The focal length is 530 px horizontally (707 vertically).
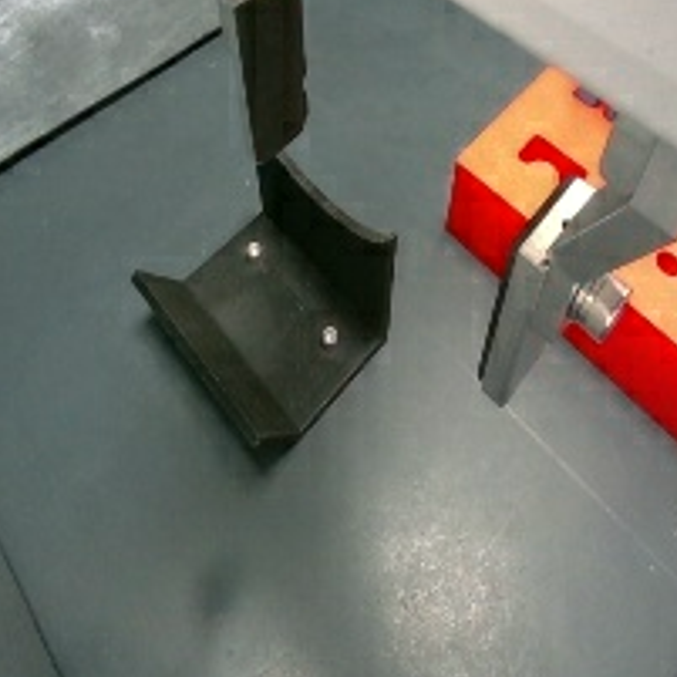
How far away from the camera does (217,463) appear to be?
30.8 cm

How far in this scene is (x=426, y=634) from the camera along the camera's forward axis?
0.266m

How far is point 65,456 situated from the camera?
0.312 metres

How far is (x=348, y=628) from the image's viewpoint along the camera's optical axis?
0.880 ft

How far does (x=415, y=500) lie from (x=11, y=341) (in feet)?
0.889

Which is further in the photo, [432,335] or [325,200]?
[432,335]

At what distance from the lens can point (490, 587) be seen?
0.275m

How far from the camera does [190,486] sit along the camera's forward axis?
30.2 cm

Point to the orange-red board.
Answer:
[645, 271]

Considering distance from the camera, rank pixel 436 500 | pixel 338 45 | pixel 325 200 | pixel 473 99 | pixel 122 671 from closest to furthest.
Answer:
pixel 122 671 → pixel 436 500 → pixel 325 200 → pixel 473 99 → pixel 338 45

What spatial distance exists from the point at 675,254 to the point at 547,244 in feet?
0.840

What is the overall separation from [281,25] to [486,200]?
0.206 metres

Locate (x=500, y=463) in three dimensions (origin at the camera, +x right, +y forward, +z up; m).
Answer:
(0.095, 0.305, -0.055)

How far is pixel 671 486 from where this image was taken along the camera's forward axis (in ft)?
0.975

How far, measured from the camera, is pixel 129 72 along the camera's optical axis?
1.476 ft

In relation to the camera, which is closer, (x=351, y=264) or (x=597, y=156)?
(x=351, y=264)

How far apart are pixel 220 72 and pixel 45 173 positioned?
0.157m

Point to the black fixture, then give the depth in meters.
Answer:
(271, 328), 0.340 meters

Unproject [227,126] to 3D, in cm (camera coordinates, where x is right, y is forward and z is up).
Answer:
(-9.1, 43.5, 13.1)
